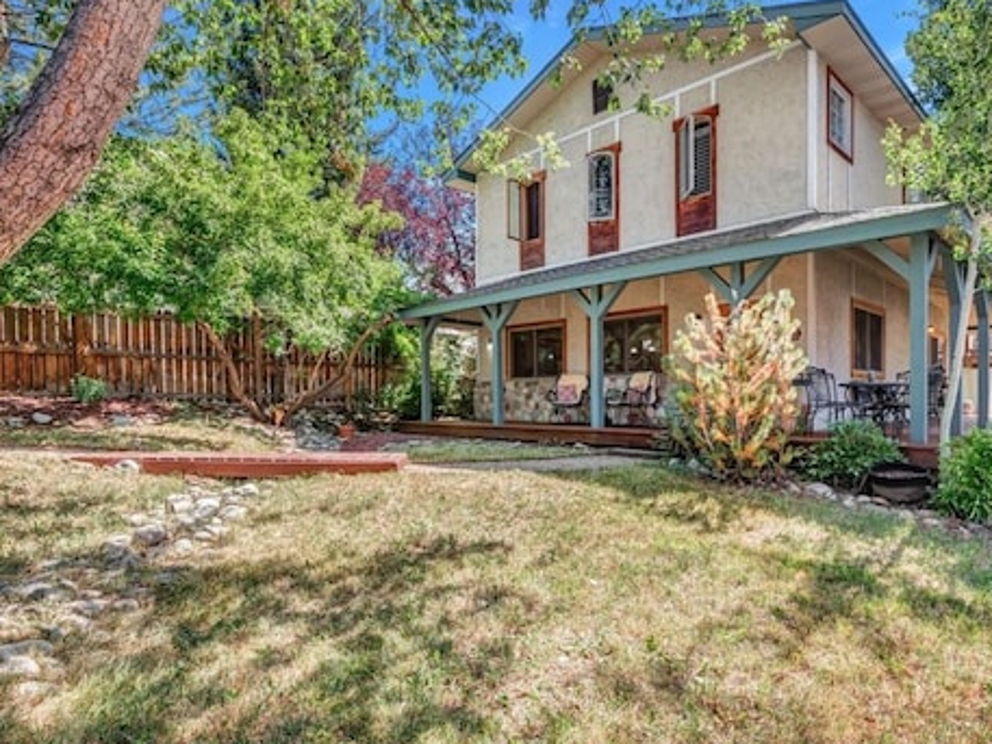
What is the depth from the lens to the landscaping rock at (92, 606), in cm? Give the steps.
Edge pixels: (69, 607), (110, 605)
Actual size across the line of sight ≈ 21.3 cm
Size in pixels = √((110 - 69)² + (607 - 605)²) = 41 px
Focal length ≈ 660 px
Distance from the camera = focal length × actual size / size in pixels = 660 × 21.3 / 41 = 342.9 cm
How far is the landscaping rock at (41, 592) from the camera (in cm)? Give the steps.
Edge pixels: (8, 596), (72, 585)
Actual size across the line of sight ≈ 34.2 cm
Size in pixels = √((72 - 8)² + (596 - 585)²) = 65 px
Distance from the camera = focal length × actual size / size in pixels = 660 × 34.2 / 65 = 347.3 cm
